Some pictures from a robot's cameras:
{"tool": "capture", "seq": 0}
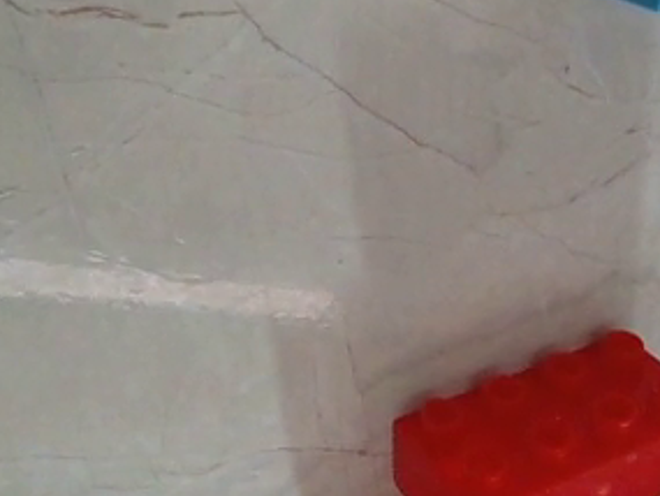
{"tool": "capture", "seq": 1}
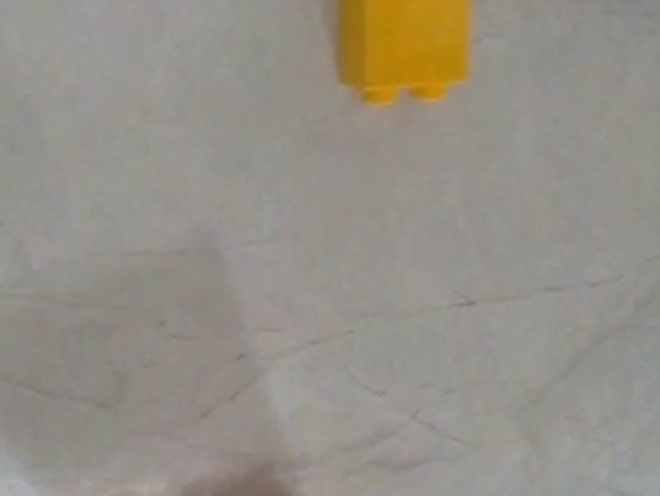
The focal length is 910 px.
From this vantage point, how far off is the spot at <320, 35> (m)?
about 0.240 m
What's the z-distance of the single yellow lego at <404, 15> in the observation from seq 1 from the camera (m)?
about 0.233 m
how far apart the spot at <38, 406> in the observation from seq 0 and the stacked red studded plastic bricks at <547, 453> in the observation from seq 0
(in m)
about 0.099 m
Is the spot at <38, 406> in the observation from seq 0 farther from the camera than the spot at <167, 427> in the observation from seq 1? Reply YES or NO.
NO
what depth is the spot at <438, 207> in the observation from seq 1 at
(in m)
about 0.271 m
